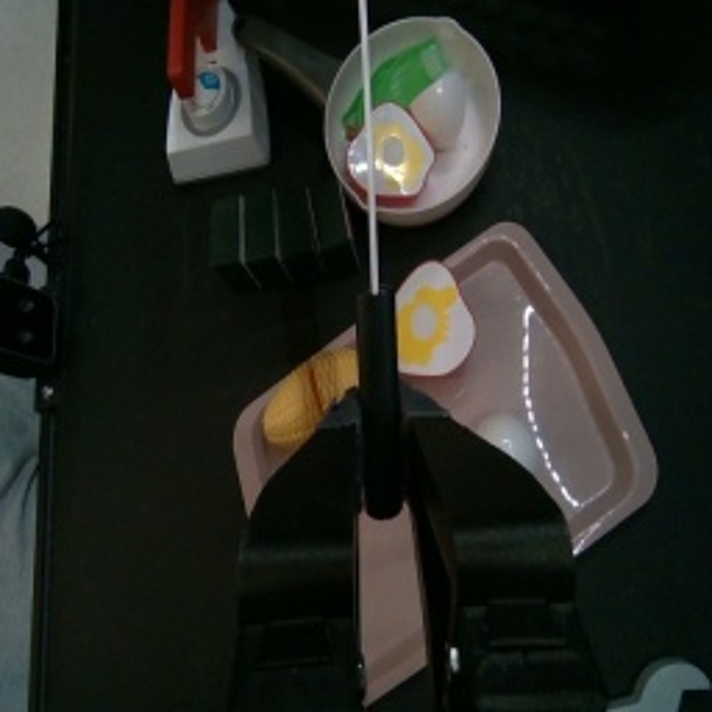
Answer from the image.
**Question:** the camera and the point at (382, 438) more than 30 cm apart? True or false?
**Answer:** False.

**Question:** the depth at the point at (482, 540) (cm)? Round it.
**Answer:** 7 cm or so.

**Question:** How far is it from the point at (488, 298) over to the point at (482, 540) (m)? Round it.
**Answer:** Around 0.21 m, point to point.

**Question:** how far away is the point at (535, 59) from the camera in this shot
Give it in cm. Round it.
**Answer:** I'd say 30 cm.

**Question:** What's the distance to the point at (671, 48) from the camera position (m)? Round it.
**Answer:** It's roughly 0.28 m from the lens.

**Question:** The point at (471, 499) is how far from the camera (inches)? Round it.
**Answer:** Approximately 3 in.

